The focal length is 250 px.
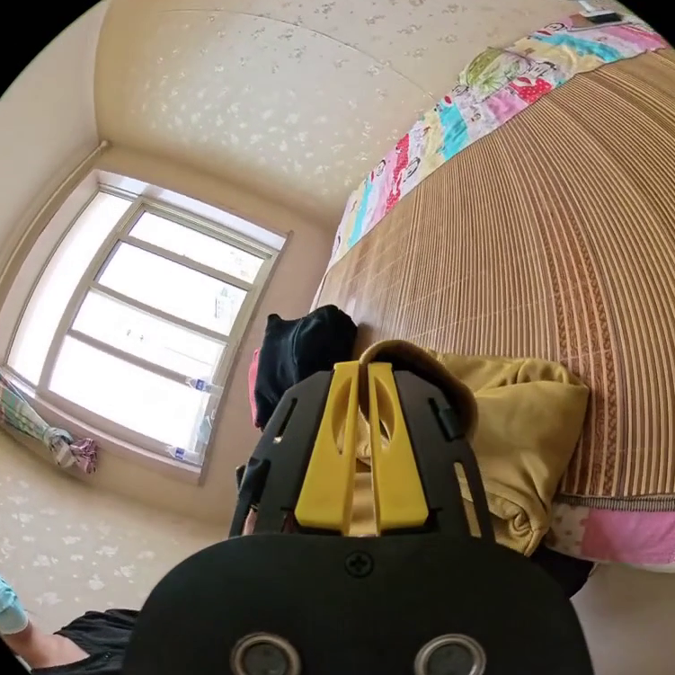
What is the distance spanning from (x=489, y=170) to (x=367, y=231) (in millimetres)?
595

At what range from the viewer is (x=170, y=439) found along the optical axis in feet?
4.309

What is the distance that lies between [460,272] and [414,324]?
0.405ft

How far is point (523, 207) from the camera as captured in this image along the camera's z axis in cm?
30.7

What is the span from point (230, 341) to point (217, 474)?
0.838 m

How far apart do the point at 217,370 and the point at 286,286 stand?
0.710 m

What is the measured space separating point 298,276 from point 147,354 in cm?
113.8

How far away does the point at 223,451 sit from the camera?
4.323 feet

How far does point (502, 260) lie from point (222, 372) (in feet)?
5.176

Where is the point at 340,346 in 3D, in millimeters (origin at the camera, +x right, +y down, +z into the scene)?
(7, 23, 661)

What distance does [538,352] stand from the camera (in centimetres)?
21.6

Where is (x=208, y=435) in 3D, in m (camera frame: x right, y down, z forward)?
(-0.801, 0.570, 1.354)

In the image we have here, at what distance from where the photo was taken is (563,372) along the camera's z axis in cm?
17.7

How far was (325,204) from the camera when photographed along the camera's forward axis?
1682 mm

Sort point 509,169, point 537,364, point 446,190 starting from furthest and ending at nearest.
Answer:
point 446,190, point 509,169, point 537,364

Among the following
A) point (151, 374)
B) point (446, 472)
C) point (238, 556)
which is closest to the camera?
point (238, 556)

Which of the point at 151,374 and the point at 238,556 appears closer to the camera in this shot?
the point at 238,556

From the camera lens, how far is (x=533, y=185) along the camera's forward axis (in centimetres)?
29.2

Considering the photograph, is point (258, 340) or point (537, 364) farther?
point (258, 340)

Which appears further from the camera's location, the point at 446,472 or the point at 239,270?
the point at 239,270

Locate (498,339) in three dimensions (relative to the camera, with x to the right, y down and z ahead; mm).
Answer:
(198, -2, 272)

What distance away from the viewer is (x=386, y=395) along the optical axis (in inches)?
3.72

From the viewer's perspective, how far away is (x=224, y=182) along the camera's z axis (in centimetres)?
167.1
